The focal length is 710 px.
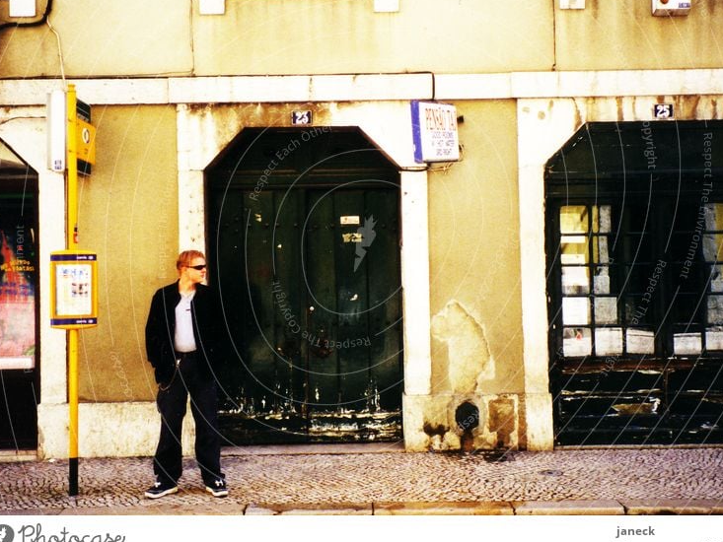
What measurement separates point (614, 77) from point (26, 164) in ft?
19.7

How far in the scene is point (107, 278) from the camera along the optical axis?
715 cm

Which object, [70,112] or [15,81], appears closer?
[70,112]

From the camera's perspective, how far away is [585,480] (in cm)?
612

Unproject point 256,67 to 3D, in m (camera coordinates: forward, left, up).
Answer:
(7.18, 1.05, 2.06)

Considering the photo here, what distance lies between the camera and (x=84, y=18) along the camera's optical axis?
714 cm

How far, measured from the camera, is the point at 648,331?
750 centimetres

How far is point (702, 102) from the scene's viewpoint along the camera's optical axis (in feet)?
23.7

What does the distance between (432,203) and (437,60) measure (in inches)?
57.1

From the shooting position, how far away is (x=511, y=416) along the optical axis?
23.6ft

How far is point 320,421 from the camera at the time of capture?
7530 mm

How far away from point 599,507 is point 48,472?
16.0 feet

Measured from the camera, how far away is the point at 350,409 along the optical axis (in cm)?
754

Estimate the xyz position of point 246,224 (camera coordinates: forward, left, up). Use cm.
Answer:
(750, 121, 49)

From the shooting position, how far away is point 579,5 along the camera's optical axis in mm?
7190

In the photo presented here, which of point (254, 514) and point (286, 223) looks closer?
point (254, 514)

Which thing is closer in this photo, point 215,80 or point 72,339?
point 72,339

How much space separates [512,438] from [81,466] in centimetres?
421

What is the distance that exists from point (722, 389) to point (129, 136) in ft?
21.8

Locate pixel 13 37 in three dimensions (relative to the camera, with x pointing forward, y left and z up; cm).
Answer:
(713, 348, 233)

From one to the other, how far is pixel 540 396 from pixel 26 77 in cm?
608
